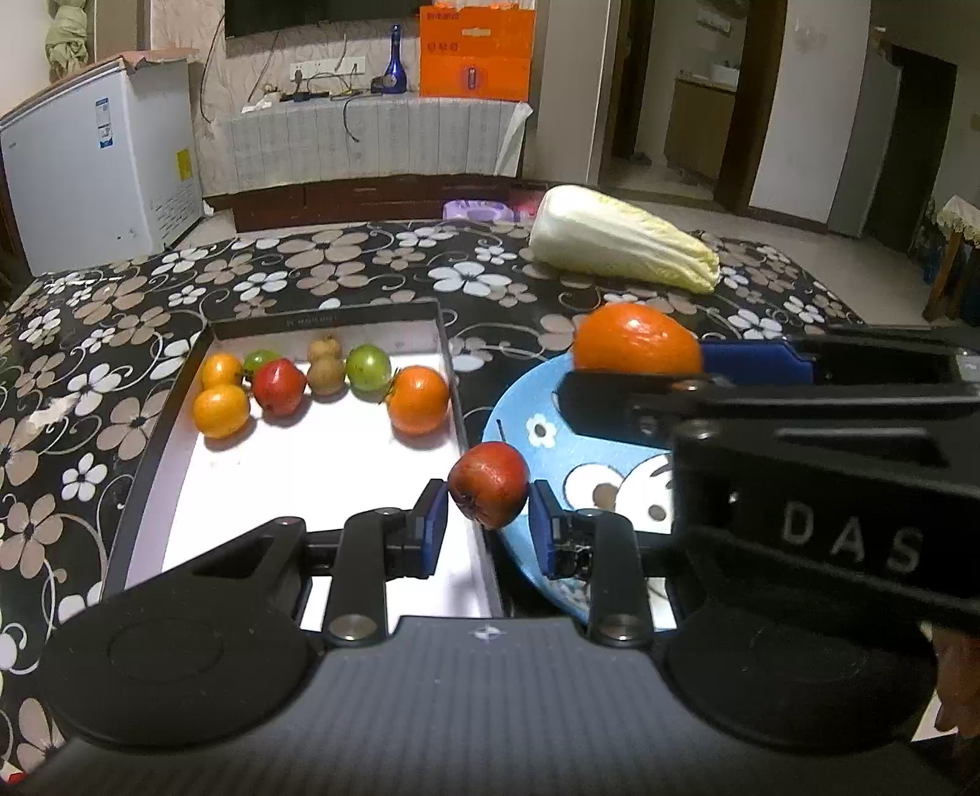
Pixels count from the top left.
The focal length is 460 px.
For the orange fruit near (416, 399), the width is 34 millimeters.
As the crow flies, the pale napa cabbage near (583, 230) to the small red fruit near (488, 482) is 333 millimeters.
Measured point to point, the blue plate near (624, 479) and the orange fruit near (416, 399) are 127 millimeters apart.
